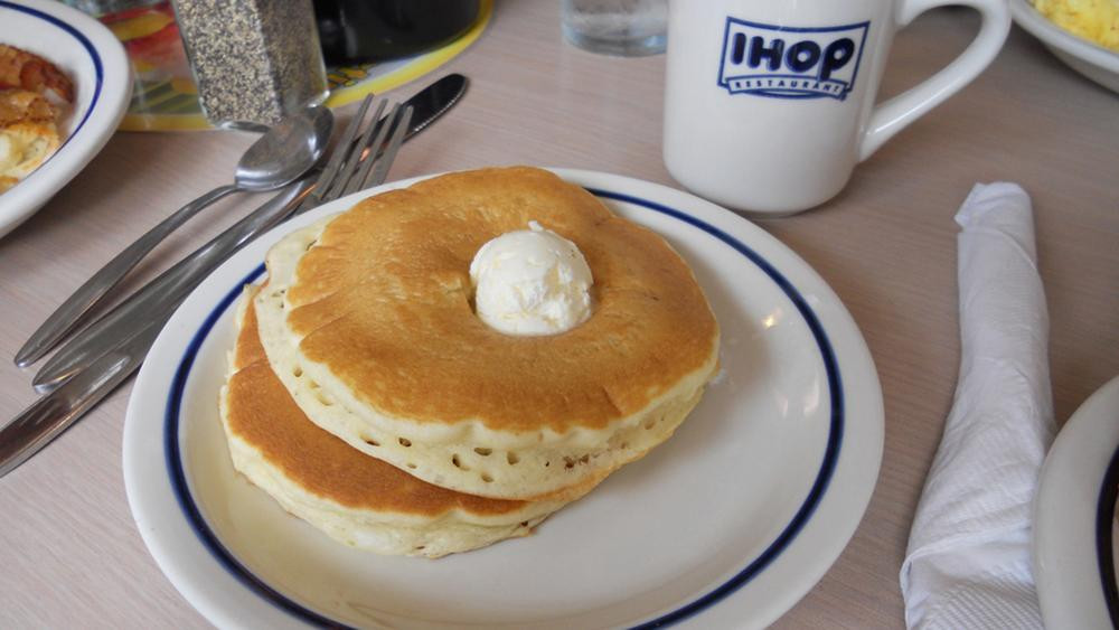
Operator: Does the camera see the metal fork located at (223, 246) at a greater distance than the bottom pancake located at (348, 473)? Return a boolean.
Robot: True
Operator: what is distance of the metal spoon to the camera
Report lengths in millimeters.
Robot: Roughly 470 millimetres.
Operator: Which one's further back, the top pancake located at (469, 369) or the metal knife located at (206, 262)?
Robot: The metal knife.
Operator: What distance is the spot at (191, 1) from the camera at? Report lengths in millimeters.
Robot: Roughly 476 millimetres.
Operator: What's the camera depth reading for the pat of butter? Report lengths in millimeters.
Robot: Roughly 342 millimetres.
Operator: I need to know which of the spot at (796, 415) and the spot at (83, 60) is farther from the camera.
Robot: The spot at (83, 60).
